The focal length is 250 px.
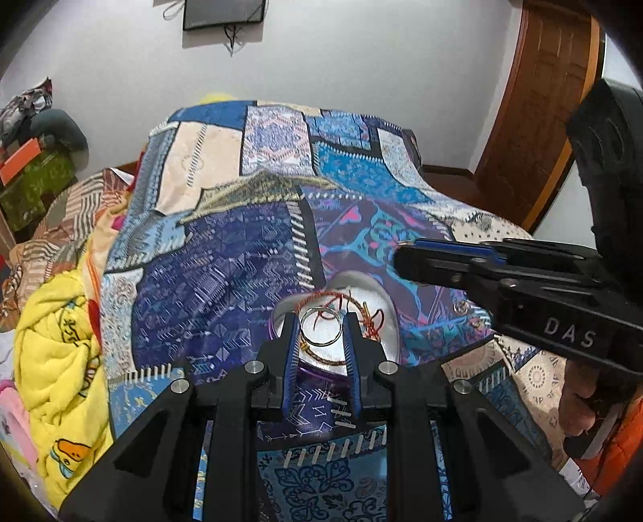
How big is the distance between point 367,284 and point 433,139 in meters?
1.910

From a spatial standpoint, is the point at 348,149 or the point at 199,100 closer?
the point at 348,149

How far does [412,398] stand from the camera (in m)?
0.063

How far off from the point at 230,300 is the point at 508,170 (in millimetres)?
2165

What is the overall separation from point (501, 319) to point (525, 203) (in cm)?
199.5

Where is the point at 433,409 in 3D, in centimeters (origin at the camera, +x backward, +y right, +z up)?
(-6.2, 3.5, -4.8)

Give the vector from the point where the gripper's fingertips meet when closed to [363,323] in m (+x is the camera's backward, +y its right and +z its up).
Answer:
(-0.049, 0.031, -0.014)

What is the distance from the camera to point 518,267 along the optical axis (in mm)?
77

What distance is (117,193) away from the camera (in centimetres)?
58.0

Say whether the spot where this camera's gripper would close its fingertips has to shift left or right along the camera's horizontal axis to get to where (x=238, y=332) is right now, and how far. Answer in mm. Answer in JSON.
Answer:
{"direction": "left", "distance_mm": 68}

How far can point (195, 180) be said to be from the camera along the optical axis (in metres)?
0.421

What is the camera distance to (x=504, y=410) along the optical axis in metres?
0.154

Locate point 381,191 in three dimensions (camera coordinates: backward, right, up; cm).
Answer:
(-53.2, 13.3, 15.2)

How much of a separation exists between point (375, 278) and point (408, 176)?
20.29 inches

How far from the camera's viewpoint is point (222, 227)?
25.0 centimetres

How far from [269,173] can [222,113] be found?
12.92 inches

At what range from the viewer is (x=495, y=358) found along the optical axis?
0.658 feet

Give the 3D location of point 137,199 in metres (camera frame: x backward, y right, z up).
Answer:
(-0.363, -0.352, 0.112)

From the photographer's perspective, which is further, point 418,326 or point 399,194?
point 399,194

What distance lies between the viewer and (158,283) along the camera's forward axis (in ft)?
0.731

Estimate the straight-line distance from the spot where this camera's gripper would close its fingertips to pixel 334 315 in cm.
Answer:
5.8

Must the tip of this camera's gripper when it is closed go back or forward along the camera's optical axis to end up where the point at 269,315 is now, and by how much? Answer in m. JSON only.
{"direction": "forward", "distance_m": 0.071}

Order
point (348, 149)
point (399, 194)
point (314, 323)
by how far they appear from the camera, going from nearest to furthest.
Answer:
point (314, 323), point (399, 194), point (348, 149)

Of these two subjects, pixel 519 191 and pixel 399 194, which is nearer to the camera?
pixel 399 194

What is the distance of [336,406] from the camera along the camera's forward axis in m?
0.156

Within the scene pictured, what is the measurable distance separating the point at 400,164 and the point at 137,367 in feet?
2.513

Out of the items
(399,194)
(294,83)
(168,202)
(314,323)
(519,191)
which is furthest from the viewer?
(519,191)
